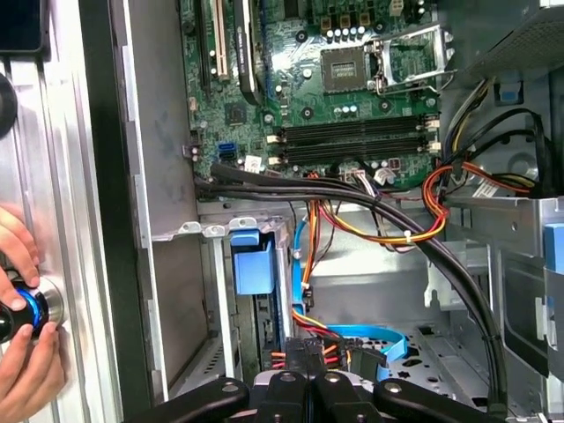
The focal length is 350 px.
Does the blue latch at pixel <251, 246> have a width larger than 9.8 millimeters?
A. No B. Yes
B.
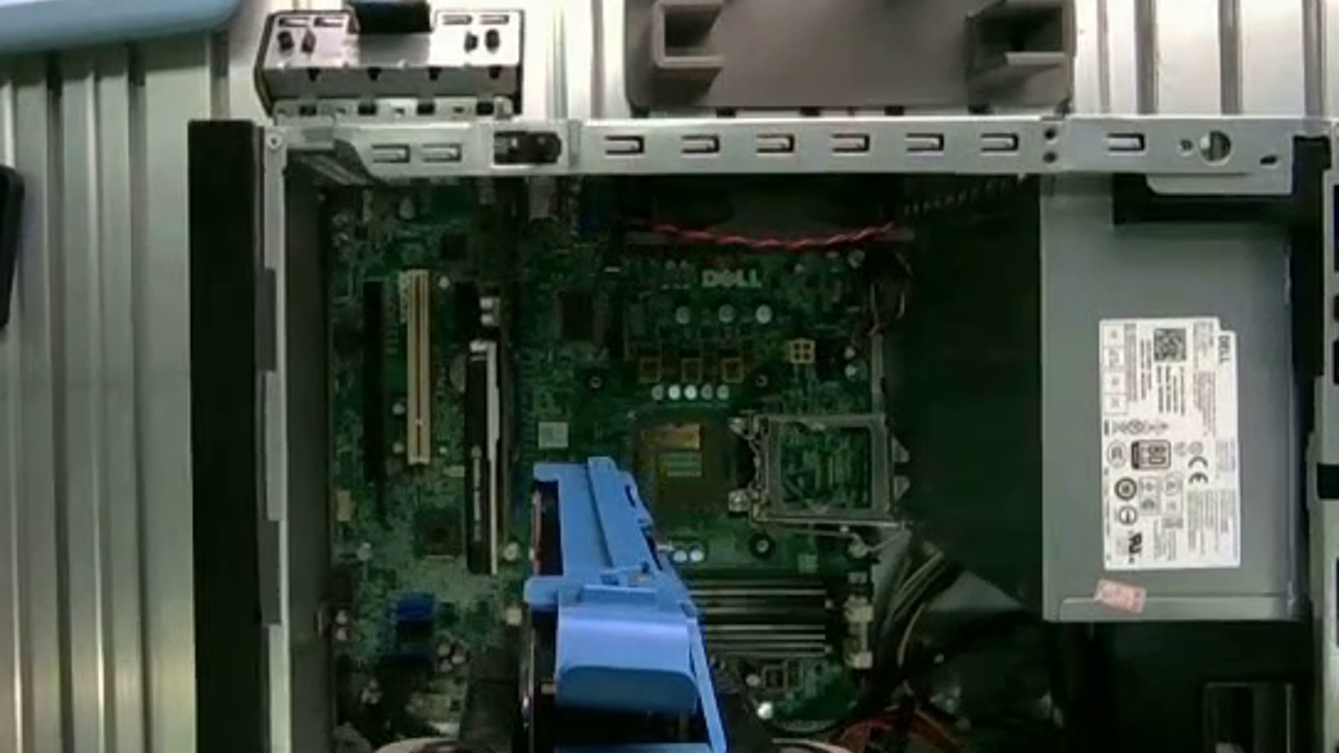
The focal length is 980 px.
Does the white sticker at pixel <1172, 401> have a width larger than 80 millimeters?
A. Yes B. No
B.
